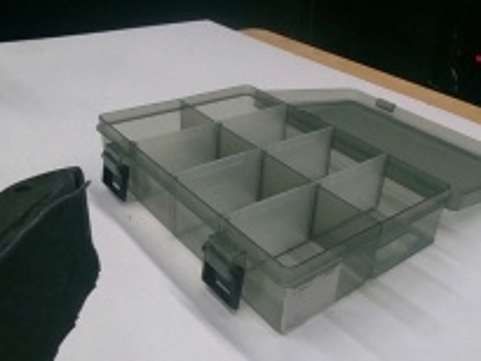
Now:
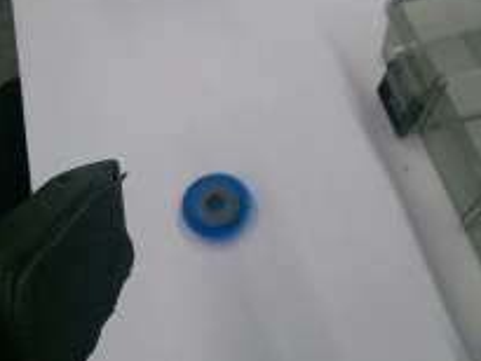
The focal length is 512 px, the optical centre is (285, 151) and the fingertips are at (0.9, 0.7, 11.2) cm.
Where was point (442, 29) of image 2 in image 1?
[144, 134]
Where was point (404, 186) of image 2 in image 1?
[131, 227]
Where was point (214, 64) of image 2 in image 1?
out of view
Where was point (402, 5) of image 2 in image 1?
[108, 121]
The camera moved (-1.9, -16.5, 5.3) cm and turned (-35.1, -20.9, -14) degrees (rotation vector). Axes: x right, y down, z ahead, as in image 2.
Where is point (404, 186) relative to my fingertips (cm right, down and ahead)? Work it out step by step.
In image 1: (131, 227)
Lens distortion: small
With the camera's turn undone = (131, 227) rotated by (35.1, 20.9, 14) degrees = (347, -123)
Disparity in y = -123 - 186 = -309 px
Pixels from centre = -123 - 151 = -274 px
Depth = (focal length * move down - pixels from centre * move ahead) / disparity = (512 * (-16.5) - (-274) * 5.3) / (-309) = (-8448 - (-1452.2)) / (-309) = -6995.8 / (-309) = 22.6 cm
Right of the camera = (x - centre x) * depth / focal length = (404 - 285) * 22.6 / 512 = 5.3 cm
Down from the camera = (y - centre y) * depth / focal length = (186 - 151) * 22.6 / 512 = 1.5 cm
Offset = (right, down, depth) - fingertips = (5.3, 1.5, 22.6) - (0.9, 0.7, 11.2) = (4.4, 0.8, 11.4) cm
Between the fingers? no
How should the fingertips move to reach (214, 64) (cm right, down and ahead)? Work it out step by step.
In image 1: out of view, so can't triangulate
Estimated depth: about 25.3 cm
Right of the camera = (x - centre x) * depth / focal length = (214 - 285) * 25.3 / 512 = -3.5 cm
Down from the camera = (y - centre y) * depth / focal length = (64 - 151) * 25.3 / 512 = -4.3 cm
Offset = (right, down, depth) - fingertips = (-3.5, -4.3, 25.3) - (0.9, 0.7, 11.2) = (-4.4, -5.0, 14.1) cm
Between the fingers? no
